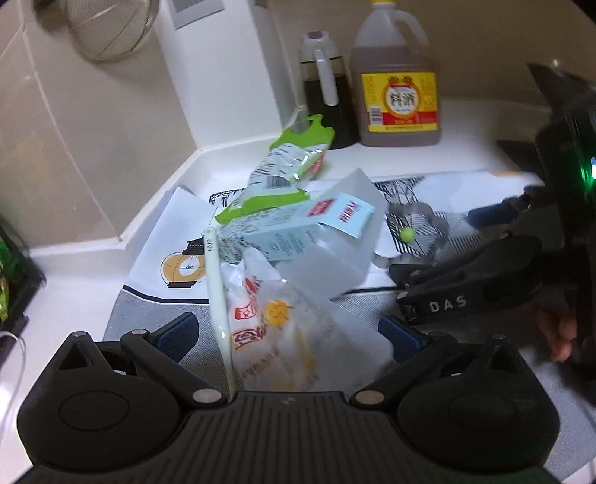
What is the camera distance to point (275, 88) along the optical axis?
1.165ft

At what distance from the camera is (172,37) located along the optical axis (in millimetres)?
288

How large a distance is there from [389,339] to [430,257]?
128 mm

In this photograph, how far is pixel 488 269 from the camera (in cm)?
11.7

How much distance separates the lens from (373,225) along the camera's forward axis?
197mm

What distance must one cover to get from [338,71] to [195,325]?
0.398 metres

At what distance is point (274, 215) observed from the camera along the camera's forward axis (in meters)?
0.229

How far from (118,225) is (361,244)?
0.841 ft

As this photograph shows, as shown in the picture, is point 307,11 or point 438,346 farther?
point 307,11

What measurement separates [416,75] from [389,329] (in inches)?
14.71

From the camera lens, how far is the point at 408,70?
312mm

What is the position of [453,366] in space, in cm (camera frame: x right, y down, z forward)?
(5.4, 3.9, 7.4)

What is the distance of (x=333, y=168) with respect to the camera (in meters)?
0.391

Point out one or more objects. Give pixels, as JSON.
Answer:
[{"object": "white straw", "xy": [218, 298]}, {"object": "clear snack bag", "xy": [298, 335]}]

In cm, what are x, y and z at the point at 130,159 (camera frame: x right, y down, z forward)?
(-19.2, -10.8, 28.0)

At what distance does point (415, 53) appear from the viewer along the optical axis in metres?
0.299

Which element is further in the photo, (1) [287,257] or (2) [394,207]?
(2) [394,207]

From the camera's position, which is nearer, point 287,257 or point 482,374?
point 482,374
